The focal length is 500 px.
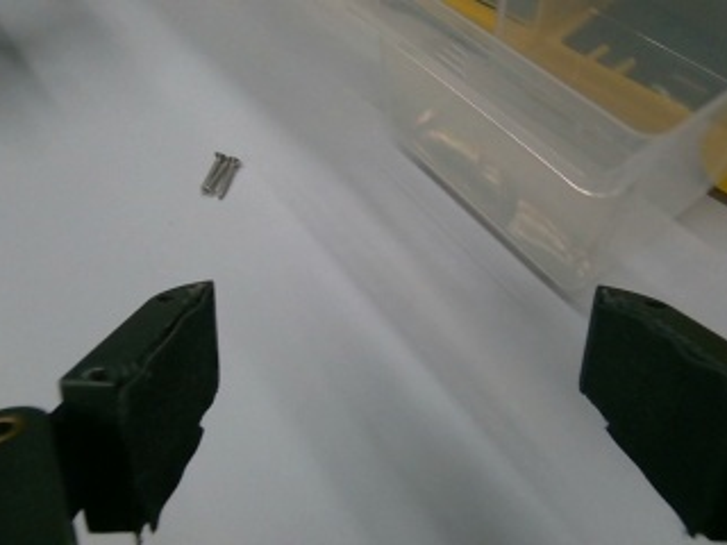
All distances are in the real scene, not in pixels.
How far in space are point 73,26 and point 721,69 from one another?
1.323 feet

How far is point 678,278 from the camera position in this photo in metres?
0.199

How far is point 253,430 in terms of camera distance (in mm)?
185

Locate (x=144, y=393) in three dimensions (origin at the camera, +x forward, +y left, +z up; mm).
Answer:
(67, 30, -17)

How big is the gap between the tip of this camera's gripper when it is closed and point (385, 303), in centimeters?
9.4

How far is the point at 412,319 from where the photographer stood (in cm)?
20.1

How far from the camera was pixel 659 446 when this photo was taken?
79mm

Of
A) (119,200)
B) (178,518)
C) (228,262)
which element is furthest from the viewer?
(119,200)

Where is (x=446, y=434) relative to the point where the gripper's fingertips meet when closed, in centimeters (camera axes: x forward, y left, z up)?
(6.4, -2.3, -5.1)

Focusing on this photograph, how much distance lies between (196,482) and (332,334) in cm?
7.4

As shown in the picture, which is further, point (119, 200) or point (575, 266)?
point (119, 200)

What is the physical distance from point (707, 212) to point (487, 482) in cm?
15.0

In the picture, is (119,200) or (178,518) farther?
(119,200)

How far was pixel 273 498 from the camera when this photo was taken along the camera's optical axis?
171 mm

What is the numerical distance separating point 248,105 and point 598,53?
18.8 cm

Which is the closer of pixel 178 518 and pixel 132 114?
pixel 178 518

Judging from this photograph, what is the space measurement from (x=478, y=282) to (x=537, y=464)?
73 millimetres

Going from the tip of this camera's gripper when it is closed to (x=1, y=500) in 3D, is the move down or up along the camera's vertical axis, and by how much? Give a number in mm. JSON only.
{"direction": "down", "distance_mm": 17}

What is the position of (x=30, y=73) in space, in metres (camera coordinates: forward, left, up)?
(0.325, 0.225, 0.134)

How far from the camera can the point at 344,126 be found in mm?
265

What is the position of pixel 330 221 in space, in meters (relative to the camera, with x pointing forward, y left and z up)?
(0.232, 0.016, 0.024)

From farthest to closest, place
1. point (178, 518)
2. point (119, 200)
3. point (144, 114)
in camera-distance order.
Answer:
1. point (144, 114)
2. point (119, 200)
3. point (178, 518)

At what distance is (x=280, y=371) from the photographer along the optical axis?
0.196 m

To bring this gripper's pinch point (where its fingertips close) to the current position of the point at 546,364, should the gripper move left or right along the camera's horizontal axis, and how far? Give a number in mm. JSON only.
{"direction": "right", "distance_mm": 62}

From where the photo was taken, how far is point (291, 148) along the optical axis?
26.0cm

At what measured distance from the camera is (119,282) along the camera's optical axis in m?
0.226

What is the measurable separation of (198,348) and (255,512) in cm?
11.0
